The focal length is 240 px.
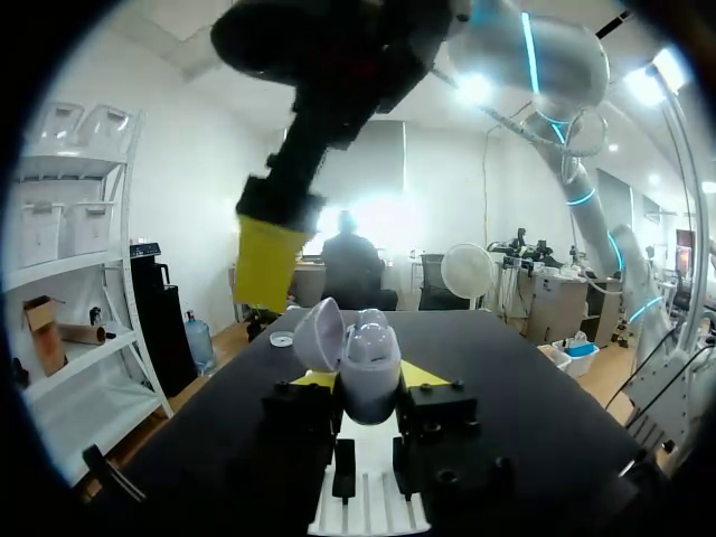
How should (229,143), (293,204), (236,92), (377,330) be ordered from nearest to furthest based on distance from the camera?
(293,204) → (377,330) → (236,92) → (229,143)

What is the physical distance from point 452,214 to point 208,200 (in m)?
2.706

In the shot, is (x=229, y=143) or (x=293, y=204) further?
(x=229, y=143)

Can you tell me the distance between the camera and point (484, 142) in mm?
2478

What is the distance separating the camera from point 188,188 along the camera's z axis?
5.077ft

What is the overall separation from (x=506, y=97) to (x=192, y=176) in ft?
10.498

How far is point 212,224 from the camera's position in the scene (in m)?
1.925

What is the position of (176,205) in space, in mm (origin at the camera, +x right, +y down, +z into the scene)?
(-1627, -578, 1434)

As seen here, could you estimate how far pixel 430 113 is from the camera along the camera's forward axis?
7.484 ft

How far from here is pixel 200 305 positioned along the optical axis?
1800 mm

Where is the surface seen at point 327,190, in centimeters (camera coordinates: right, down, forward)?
(-51.0, -102.2, 274.9)

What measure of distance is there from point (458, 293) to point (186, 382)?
1.935m

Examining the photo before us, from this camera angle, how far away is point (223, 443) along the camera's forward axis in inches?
7.63

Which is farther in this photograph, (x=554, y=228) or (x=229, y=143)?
(x=554, y=228)

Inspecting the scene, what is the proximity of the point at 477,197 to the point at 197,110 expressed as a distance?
3286 mm

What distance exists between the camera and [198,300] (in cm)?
176.9

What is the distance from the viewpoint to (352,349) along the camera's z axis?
90mm

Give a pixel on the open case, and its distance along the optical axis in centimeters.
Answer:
(369, 348), 8.9 centimeters
